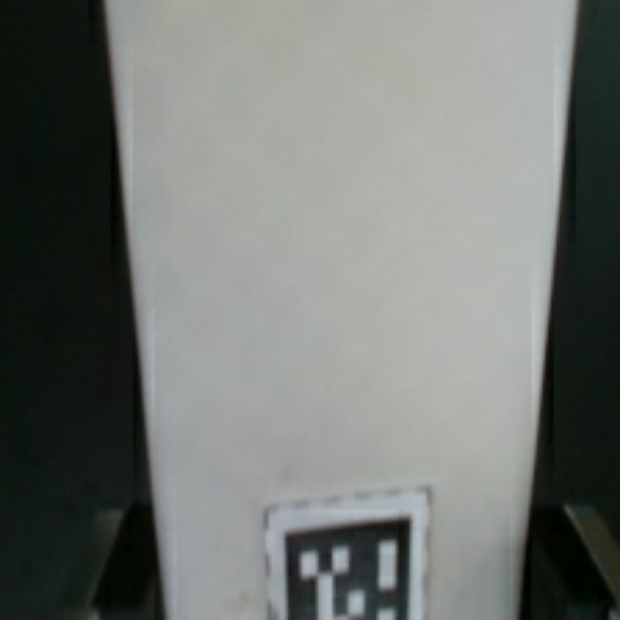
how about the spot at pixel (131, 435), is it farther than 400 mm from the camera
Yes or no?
no
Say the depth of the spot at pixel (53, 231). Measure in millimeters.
212 mm
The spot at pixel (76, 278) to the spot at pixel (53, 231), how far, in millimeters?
16 mm
